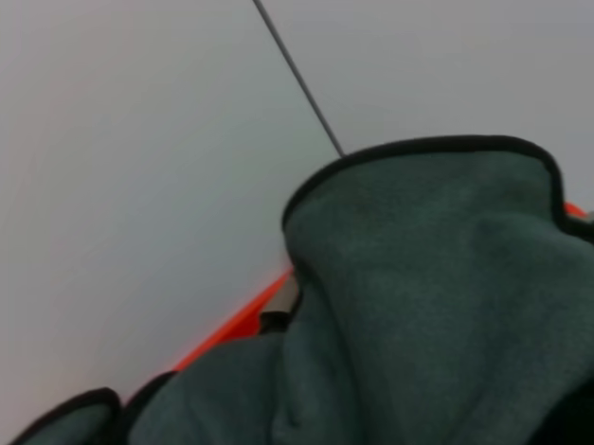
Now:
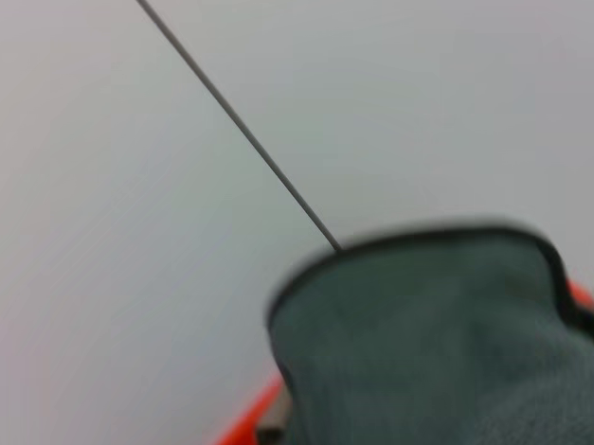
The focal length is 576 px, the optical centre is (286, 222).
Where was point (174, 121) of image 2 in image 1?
[208, 7]
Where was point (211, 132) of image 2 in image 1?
[242, 23]
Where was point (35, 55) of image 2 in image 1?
out of view
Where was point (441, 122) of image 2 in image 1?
[455, 42]
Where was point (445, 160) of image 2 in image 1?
[455, 79]
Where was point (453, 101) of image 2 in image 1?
[468, 23]
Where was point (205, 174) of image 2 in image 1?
[232, 64]
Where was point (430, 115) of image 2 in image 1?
[446, 33]
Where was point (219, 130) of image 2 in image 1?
[249, 22]
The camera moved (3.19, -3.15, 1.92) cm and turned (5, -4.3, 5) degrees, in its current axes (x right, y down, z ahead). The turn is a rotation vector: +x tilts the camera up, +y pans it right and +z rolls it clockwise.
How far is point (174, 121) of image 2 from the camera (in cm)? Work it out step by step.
Same point in image 1: (208, 7)
Lens distortion: small
With the camera's turn undone = (208, 7) rotated by (-5, 4.3, -5) degrees = (238, 69)
Shift in x = 238 - 174 = 64 px
Pixels from centre = 238 - 286 = -48 px
Depth = (focal length * move right - pixels from centre * move ahead) / shift = (576 * 3.19 - (-48) * 1.92) / 64 = (1837.44 - (-92.16)) / 64 = 1929.6 / 64 = 30.1 cm
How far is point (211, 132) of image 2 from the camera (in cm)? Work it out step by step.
Same point in image 1: (242, 23)
Lens distortion: small
With the camera's turn undone = (242, 23) rotated by (-5, 4.3, -5) degrees = (271, 81)
Shift in x = 271 - 211 = 60 px
Pixels from centre = 271 - 286 = -15 px
Depth = (focal length * move right - pixels from centre * move ahead) / shift = (576 * 3.19 - (-15) * 1.92) / 60 = (1837.44 - (-28.8)) / 60 = 1866.24 / 60 = 31.1 cm
